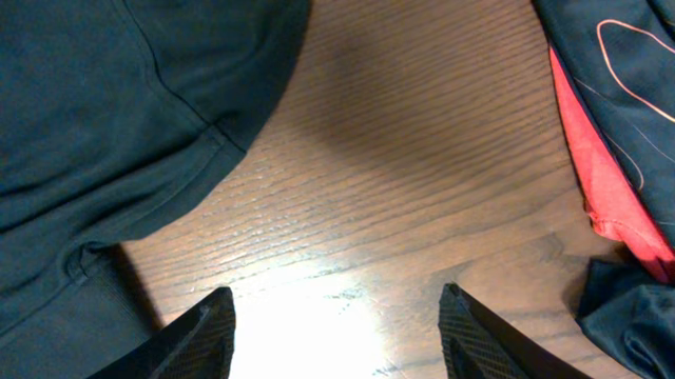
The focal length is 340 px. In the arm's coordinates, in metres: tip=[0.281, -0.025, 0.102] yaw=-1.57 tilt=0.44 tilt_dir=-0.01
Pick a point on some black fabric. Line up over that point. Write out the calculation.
Black fabric: at (627, 306)
Going straight down, the gripper lands at: (334, 248)
Error right in the image ≈ 0.170 m
Error up in the image ≈ -0.032 m
Image right, in the arm's axes = (cos(yaw), sin(yaw)) = (cos(-1.57), sin(-1.57)) = (0.001, -1.000)
Image up, in the arm's axes = (-sin(yaw), cos(yaw)) = (1.000, 0.001)
Move = error right · image right + error up · image up = 0.170 · (0.001, -1.000) + (-0.032) · (1.000, 0.001) = (-0.032, -0.170) m
Target = tip + move = (0.281, -0.025) + (-0.032, -0.170) = (0.249, -0.195) m
Distance to move = √((-0.032)² + (-0.170)²) = 0.173 m
Lined up already (within 0.02 m)? 0.173 ≥ 0.02, so no
